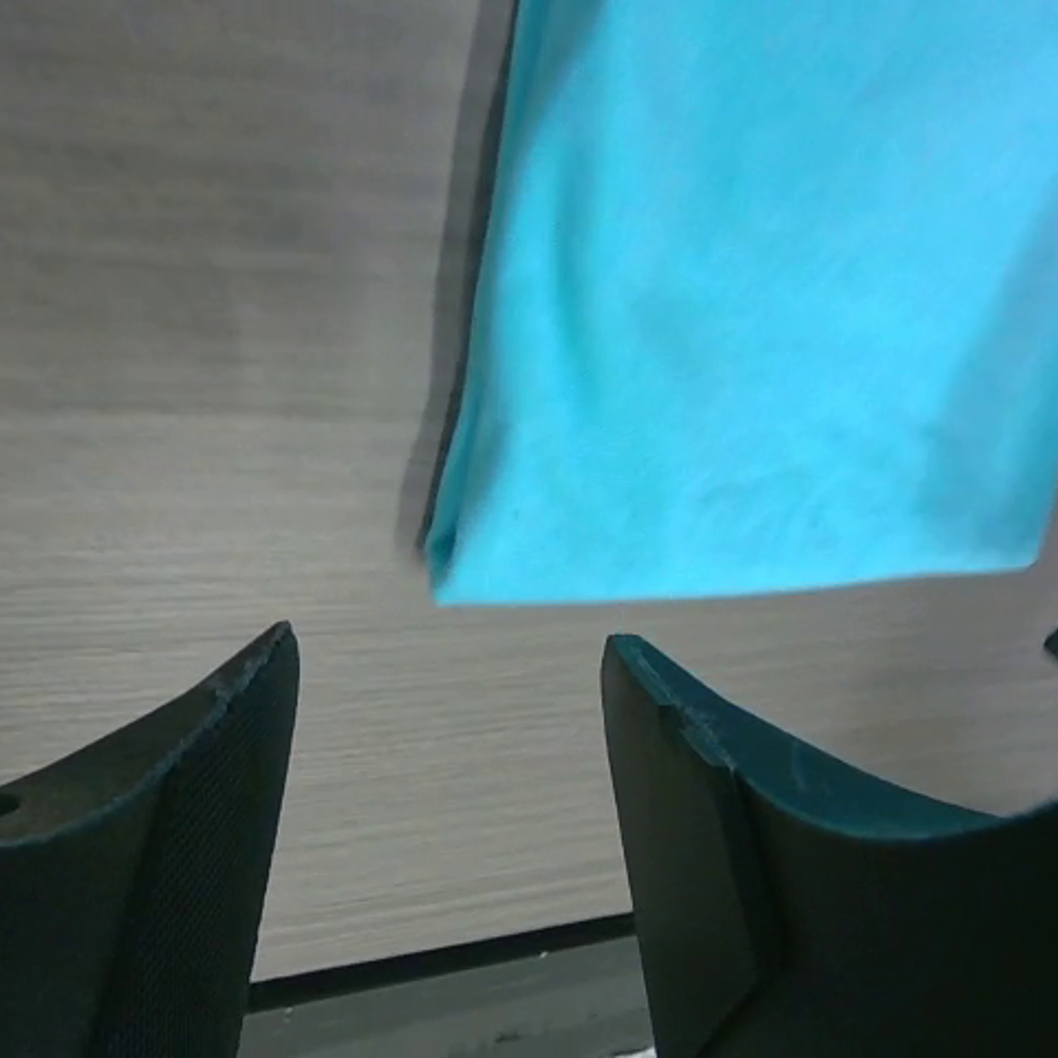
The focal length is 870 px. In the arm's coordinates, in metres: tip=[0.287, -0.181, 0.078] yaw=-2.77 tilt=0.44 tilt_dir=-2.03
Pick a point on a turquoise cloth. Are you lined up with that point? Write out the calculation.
Turquoise cloth: at (814, 252)
Spot straight below the gripper: (361, 458)
Error right in the image ≈ 0.108 m
Error up in the image ≈ 0.043 m
Image right, in the arm's axes = (cos(yaw), sin(yaw)) = (cos(-2.77), sin(-2.77)) = (-0.932, -0.363)
Image up, in the arm's axes = (-sin(yaw), cos(yaw)) = (0.363, -0.932)
Move = error right × image right + error up × image up = 0.108 × (-0.932, -0.363) + 0.043 × (0.363, -0.932) = (-0.085, -0.079) m
New position = tip + move = (0.287, -0.181) + (-0.085, -0.079) = (0.202, -0.260) m
Length of the move = √((-0.085)² + (-0.079)²) = 0.116 m
Lined up (within 0.02 m)? 0.116 ≥ 0.02, so no
